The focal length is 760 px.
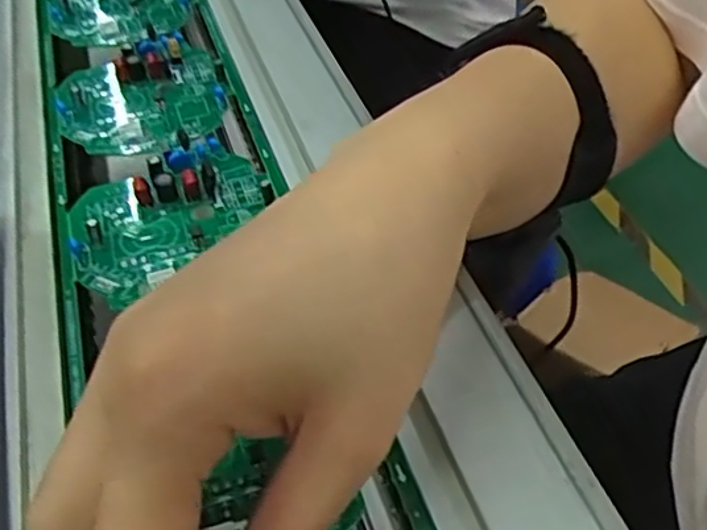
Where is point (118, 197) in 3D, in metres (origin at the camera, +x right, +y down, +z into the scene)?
(-0.100, -0.029, 0.321)

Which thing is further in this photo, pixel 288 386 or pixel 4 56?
pixel 4 56

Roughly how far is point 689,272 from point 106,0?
74.8 centimetres

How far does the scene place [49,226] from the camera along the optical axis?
0.304m

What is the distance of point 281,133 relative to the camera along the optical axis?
0.341m

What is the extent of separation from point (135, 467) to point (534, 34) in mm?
216

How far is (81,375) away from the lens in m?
0.257

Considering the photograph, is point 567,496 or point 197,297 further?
point 567,496

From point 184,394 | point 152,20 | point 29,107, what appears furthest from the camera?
point 152,20

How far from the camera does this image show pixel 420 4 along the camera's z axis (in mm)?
706

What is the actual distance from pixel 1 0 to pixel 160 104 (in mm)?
143

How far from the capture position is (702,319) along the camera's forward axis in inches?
38.68

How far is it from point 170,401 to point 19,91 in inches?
10.64

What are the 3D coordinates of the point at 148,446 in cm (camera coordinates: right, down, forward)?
(-4.2, 3.7, 15.4)

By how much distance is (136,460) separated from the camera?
0.504ft

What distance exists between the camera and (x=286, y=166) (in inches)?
13.18

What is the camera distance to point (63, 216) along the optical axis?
31.7 cm

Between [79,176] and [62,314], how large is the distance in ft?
0.475

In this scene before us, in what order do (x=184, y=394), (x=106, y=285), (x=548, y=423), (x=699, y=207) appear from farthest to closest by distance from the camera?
(x=699, y=207) > (x=106, y=285) > (x=548, y=423) > (x=184, y=394)

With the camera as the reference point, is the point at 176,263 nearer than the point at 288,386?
No

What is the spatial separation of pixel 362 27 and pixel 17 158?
0.476 metres

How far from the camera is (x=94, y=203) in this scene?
1.041 feet

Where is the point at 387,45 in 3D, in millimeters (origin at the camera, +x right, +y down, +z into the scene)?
(33, -215, 739)
